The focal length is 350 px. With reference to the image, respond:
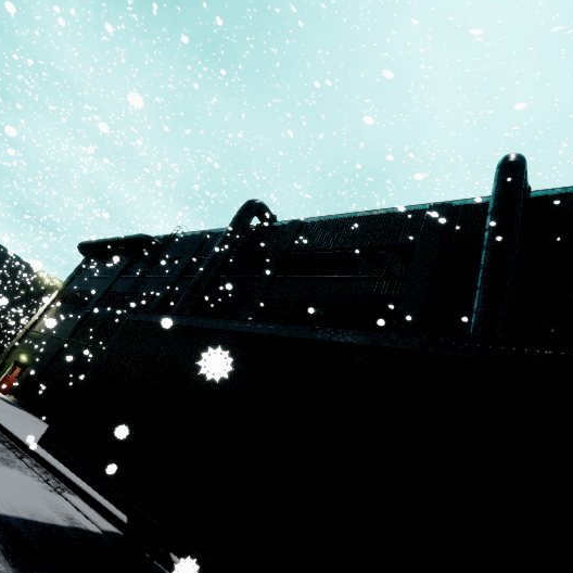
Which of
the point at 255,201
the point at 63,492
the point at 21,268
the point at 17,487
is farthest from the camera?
the point at 21,268

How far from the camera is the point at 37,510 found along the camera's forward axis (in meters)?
6.84

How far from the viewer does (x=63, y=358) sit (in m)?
24.1

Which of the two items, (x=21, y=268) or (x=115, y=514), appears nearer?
(x=115, y=514)

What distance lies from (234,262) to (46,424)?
1356 cm

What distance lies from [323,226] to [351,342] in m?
15.6

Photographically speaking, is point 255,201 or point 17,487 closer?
point 17,487

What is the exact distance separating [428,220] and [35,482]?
16.1m

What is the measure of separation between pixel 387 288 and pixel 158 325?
10075mm

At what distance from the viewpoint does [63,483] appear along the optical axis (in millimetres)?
9293

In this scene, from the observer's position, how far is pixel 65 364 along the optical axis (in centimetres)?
2347

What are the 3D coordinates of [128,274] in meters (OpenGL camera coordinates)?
(-12.36, 0.97, -27.99)

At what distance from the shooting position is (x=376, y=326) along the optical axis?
43.5ft

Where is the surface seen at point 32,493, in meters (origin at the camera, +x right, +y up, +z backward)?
(-5.62, -4.59, -7.72)

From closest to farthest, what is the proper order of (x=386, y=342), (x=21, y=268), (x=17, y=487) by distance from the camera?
(x=386, y=342), (x=17, y=487), (x=21, y=268)

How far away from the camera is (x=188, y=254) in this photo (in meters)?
24.3

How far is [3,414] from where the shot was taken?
15.8 m

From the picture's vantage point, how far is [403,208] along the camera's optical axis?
8612mm

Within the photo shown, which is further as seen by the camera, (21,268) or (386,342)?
(21,268)

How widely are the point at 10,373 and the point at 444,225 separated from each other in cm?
3175

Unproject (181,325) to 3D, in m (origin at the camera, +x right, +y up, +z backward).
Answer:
(-1.82, -0.68, -6.15)

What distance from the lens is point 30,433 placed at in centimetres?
1381

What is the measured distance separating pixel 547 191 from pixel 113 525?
1737 centimetres
